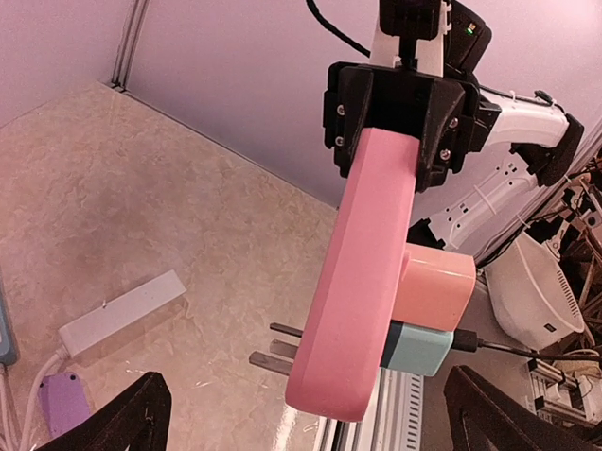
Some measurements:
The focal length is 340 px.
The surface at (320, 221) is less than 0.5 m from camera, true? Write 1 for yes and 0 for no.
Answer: 0
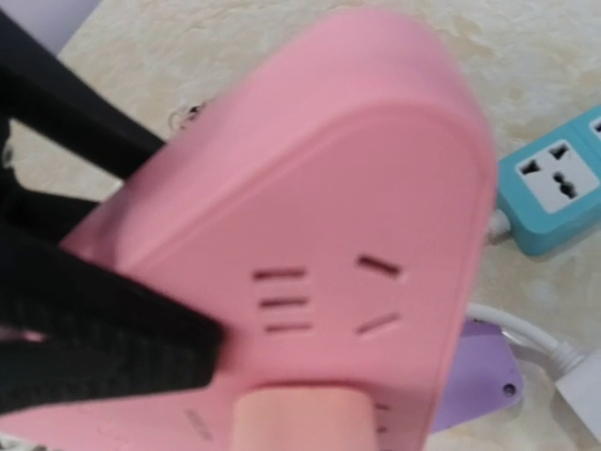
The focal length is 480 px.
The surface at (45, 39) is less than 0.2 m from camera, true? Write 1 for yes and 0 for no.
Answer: 0
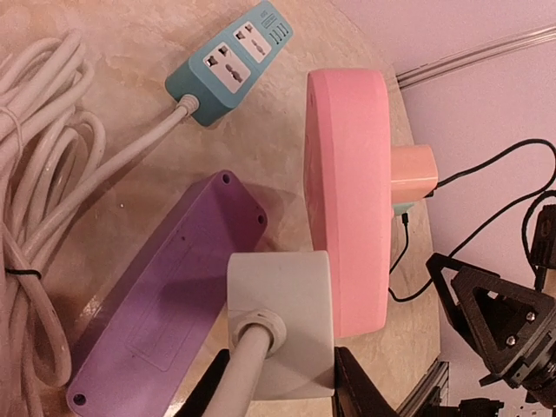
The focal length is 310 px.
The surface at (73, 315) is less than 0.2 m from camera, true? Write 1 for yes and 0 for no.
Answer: 1
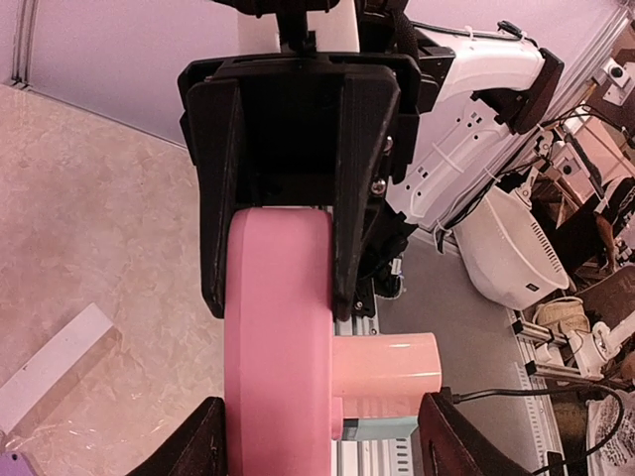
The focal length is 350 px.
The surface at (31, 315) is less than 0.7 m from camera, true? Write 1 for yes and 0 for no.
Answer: 1
